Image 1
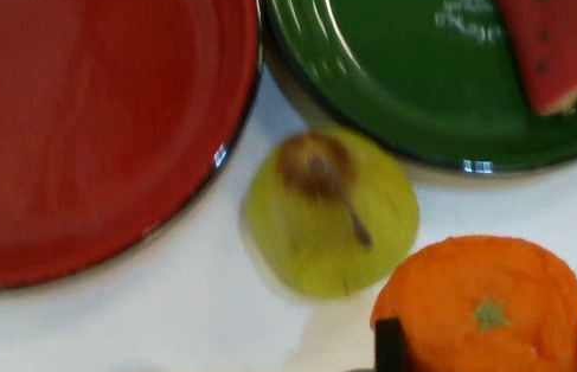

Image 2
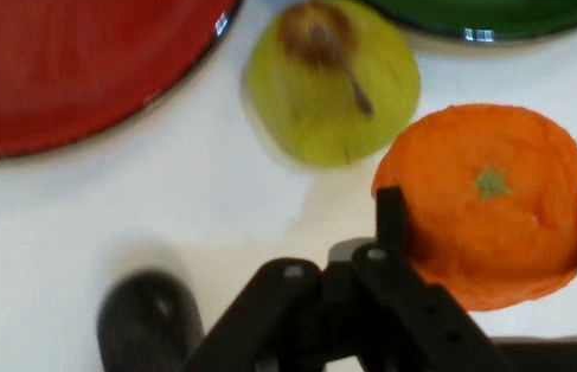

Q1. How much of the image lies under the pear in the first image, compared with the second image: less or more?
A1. less

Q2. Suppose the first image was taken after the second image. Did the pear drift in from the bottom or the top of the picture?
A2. the top

